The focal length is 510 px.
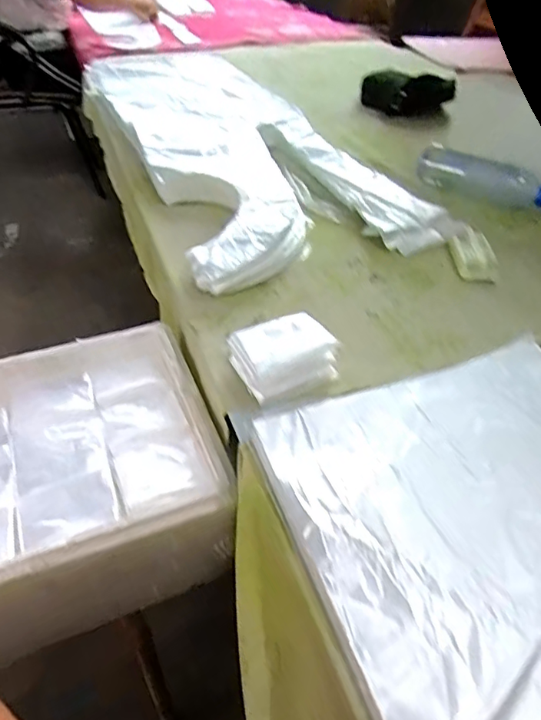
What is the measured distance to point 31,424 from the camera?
535mm

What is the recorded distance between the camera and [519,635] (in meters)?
0.317

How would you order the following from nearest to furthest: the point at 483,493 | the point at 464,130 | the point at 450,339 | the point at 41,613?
the point at 483,493
the point at 41,613
the point at 450,339
the point at 464,130

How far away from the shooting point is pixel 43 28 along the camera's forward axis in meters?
1.817

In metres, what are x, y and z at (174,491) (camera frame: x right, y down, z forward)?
(-0.087, 0.120, 0.466)

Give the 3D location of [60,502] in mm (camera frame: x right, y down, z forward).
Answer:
(-192, 130, 465)

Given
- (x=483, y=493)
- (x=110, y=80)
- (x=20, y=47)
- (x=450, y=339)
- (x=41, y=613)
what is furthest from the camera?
(x=20, y=47)

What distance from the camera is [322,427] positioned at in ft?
1.411

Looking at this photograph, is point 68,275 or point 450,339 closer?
point 450,339

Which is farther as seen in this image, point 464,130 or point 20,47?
point 20,47

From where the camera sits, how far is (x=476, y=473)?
0.406 meters

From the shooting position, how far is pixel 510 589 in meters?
0.338

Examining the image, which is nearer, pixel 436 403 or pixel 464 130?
pixel 436 403

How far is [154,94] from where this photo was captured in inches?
39.52

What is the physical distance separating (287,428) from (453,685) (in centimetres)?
20.8

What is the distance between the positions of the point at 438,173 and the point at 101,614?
2.541 ft

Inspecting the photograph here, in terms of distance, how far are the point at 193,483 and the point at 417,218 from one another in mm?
450

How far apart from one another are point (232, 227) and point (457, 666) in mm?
505

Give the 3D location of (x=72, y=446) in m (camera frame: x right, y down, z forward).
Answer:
(-0.197, 0.086, 0.508)

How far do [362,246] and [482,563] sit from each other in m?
0.451

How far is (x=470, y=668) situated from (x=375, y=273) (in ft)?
1.446

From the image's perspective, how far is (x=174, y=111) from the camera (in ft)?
3.346

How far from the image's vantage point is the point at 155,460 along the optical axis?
0.495 m
